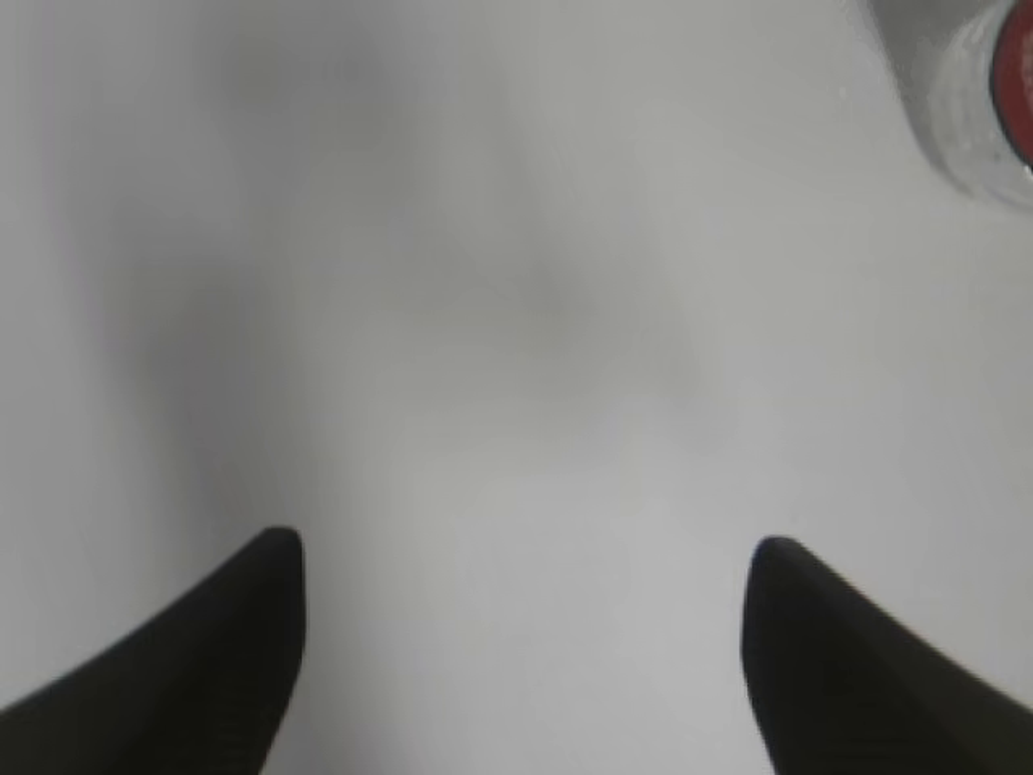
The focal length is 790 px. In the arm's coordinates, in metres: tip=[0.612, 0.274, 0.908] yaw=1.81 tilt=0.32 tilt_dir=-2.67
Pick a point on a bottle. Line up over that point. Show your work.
Bottle: pixel (985, 89)
Going straight down, the gripper lands at: (554, 445)
Error right in the image: about 0.111 m
Error up in the image: about 0.098 m
Image right, in the arm's axes = (cos(yaw), sin(yaw)) = (cos(1.81), sin(1.81)) = (-0.237, 0.972)
Image up, in the arm's axes = (-sin(yaw), cos(yaw)) = (-0.972, -0.237)
Move = error right * image right + error up * image up = 0.111 * (-0.237, 0.972) + 0.098 * (-0.972, -0.237) = (-0.122, 0.085) m
New position = tip + move = (0.612, 0.274) + (-0.122, 0.085) = (0.490, 0.359) m
Distance to move = sqrt((-0.122)^2 + 0.085^2) = 0.149 m
Already lined up (within 0.02 m)? 0.149 >= 0.02, so no
